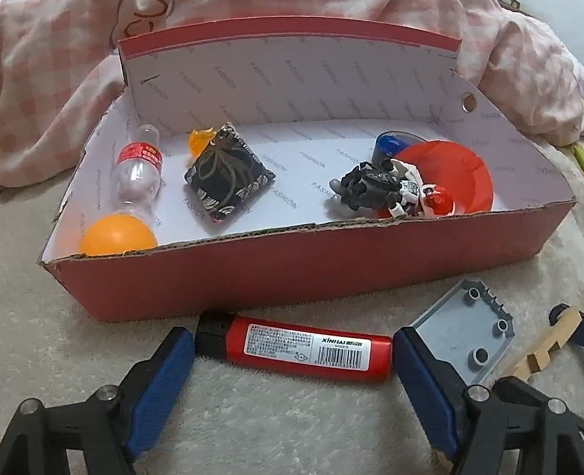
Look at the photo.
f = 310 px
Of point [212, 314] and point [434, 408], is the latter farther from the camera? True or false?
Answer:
false
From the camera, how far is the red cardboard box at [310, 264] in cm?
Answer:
Maybe 10.9 centimetres.
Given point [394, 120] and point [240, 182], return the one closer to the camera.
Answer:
That's point [240, 182].
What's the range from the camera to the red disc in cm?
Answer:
Close to 15.1 centimetres.
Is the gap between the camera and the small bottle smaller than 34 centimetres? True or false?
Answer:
true
